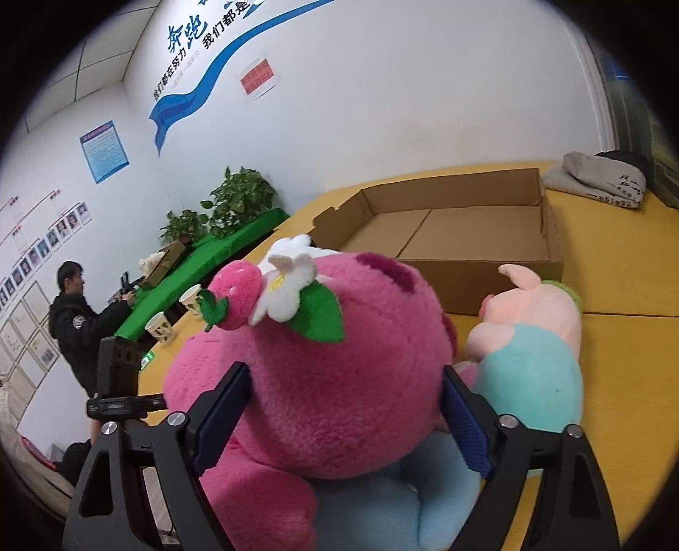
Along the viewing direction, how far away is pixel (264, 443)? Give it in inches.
4.0
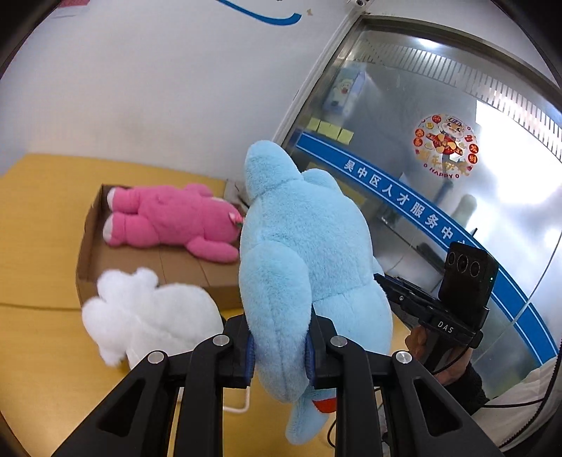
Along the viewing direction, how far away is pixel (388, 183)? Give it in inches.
32.2
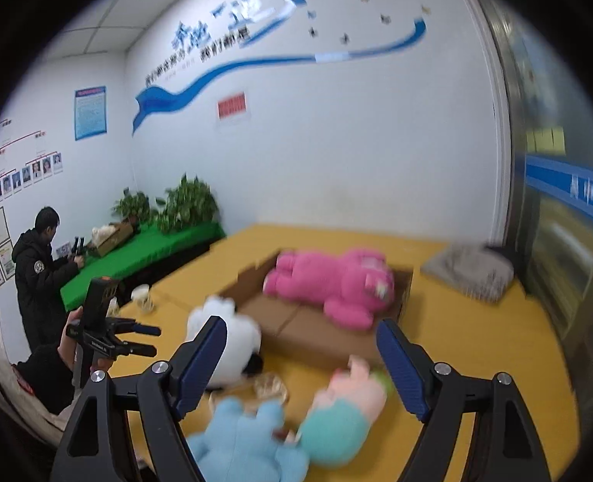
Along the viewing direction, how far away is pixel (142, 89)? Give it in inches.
59.4
